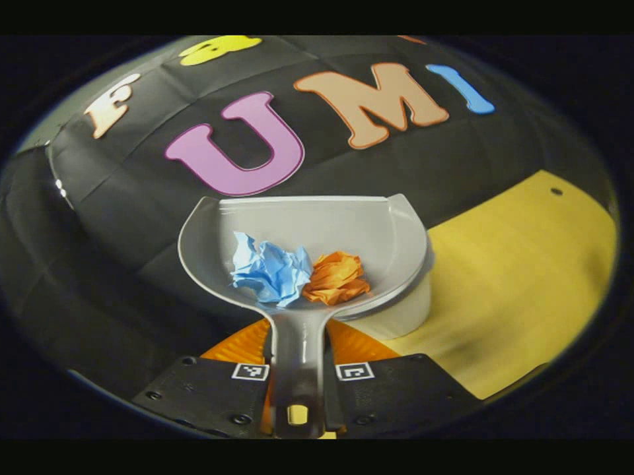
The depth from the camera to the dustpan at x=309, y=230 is 18cm.
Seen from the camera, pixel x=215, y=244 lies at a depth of 17cm.
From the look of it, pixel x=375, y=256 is 17cm from the camera.
